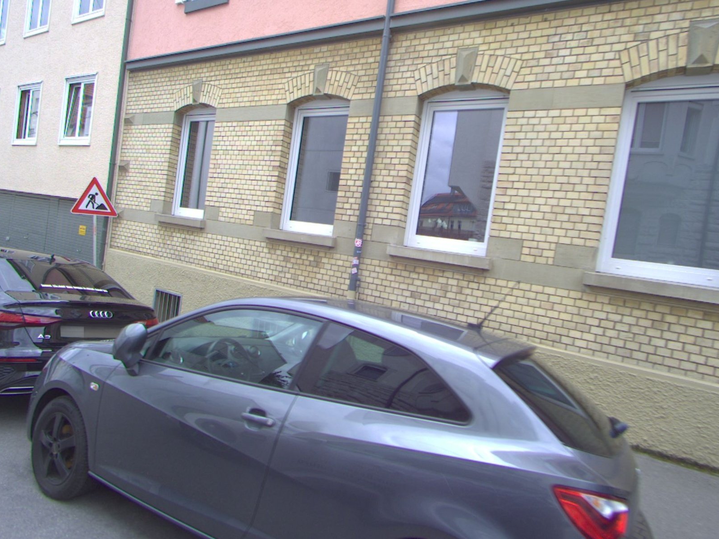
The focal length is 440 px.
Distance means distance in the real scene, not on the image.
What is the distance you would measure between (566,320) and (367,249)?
2.63m

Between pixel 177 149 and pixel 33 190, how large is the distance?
559cm

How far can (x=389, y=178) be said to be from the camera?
19.5 ft

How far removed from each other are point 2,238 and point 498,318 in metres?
14.3

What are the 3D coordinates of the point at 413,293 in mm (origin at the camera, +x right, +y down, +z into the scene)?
(689, 303, 5644)

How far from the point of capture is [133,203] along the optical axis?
909 centimetres

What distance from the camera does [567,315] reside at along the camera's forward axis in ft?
15.3

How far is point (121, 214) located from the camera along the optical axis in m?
9.26

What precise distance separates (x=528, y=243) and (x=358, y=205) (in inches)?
92.3

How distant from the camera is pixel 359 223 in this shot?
6.06m

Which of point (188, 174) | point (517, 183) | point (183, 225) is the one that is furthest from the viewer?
point (188, 174)

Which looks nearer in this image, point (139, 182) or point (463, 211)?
point (139, 182)

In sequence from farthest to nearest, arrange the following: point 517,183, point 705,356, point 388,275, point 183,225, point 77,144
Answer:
1. point 77,144
2. point 183,225
3. point 388,275
4. point 517,183
5. point 705,356

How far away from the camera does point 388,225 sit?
5895mm

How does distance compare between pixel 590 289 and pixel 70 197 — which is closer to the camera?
pixel 590 289

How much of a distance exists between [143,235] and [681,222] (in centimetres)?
875

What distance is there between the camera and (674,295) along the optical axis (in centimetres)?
404

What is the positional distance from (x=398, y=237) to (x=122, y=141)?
6803 mm

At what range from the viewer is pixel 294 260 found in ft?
22.1

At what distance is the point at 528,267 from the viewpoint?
4.88m

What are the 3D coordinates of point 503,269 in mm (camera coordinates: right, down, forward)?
(1648, -4, 5000)

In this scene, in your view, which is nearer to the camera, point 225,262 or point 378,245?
point 378,245

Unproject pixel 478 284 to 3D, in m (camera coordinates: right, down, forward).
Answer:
(1.41, 0.17, 5.18)
